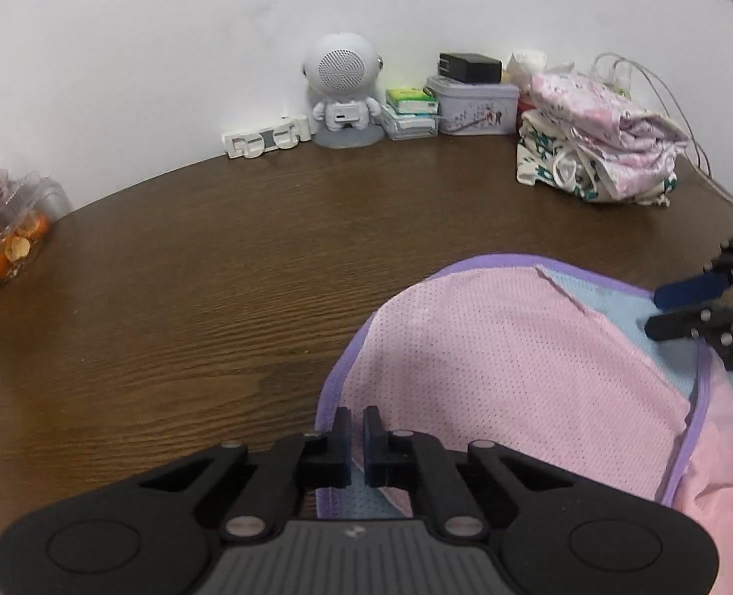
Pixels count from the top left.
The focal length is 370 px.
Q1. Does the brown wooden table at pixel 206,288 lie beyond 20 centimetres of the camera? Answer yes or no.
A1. Yes.

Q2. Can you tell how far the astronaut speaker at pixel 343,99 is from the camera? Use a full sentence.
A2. The range from the camera to the astronaut speaker at pixel 343,99 is 38 centimetres.

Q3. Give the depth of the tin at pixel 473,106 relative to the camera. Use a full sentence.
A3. Seen from the camera, the tin at pixel 473,106 lies at a depth of 39 centimetres.

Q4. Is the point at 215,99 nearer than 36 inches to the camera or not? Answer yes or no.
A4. Yes.

